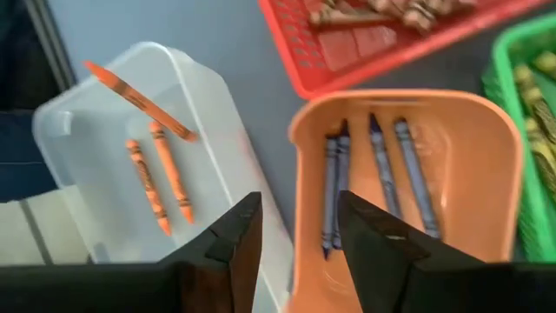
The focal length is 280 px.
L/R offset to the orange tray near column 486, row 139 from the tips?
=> right: 9.2 centimeters
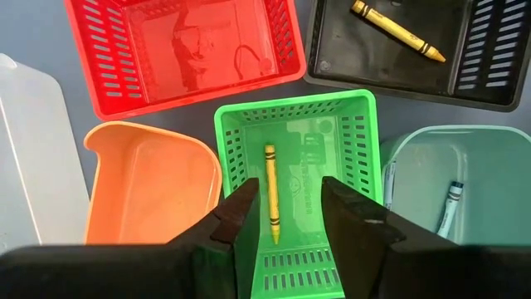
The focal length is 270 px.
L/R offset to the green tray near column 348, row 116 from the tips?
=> right: 5.8 centimeters
